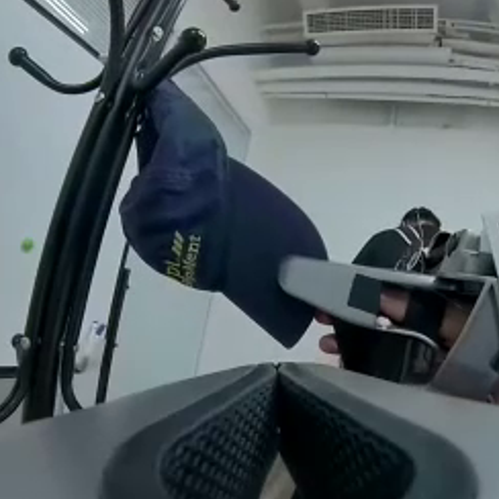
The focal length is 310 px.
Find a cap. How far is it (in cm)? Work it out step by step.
Position in the image: (203, 217)
Endpoints: (166, 274), (263, 177)
Size in the image = √((263 - 166)² + (274 - 177)²) = 137 px
Actual size ≈ 9.9 cm
Distance from the camera = focal length · actual size / size in the image = 310 · 9.9 / 137 = 22.4 cm
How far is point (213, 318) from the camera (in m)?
2.22
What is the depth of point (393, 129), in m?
2.47
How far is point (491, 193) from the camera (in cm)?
208.7
